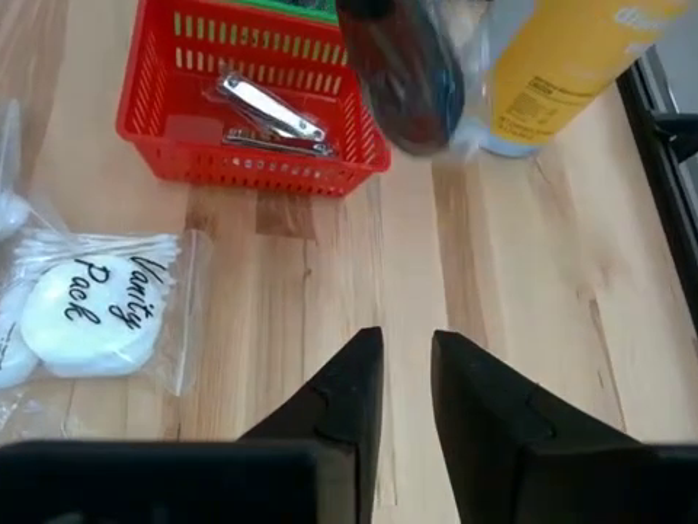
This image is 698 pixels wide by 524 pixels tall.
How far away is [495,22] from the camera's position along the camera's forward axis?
12.78 inches

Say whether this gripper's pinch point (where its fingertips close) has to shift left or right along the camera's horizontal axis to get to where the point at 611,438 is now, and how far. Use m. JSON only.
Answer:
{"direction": "right", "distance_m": 0.020}

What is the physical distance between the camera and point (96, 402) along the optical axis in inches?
9.70

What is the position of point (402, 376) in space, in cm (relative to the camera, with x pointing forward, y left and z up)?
(29.6, -3.4, -7.2)

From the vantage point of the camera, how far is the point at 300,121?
1.117 feet

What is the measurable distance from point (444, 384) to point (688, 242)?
409mm

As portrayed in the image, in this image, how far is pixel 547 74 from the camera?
0.317m

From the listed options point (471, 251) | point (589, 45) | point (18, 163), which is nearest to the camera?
point (18, 163)

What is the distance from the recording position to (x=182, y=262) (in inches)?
11.11

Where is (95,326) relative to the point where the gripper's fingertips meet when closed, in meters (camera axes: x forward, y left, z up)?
(0.126, 0.138, -0.013)

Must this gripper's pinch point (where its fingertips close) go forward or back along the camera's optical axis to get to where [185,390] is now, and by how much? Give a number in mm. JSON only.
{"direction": "forward", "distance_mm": 148}

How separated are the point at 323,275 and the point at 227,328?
0.069 m

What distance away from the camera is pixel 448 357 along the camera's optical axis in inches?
3.49

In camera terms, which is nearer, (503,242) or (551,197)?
(503,242)

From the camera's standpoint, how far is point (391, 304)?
314mm

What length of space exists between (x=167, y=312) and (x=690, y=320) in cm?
40.0

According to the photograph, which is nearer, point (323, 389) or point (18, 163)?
point (323, 389)

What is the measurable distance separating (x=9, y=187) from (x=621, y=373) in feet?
1.349

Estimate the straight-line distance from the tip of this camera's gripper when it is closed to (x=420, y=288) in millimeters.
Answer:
219

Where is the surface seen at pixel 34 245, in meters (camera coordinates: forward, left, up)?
(0.254, 0.167, 0.009)

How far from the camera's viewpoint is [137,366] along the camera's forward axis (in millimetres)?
242

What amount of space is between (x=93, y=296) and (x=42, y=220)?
0.199 feet

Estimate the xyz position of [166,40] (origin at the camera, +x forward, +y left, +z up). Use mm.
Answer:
(312, 119, 145)

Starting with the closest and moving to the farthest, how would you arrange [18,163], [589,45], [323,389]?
[323,389]
[18,163]
[589,45]

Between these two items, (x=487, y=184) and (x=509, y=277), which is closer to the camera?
(x=509, y=277)

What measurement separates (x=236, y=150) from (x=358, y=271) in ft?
0.360

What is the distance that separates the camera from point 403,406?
0.288m
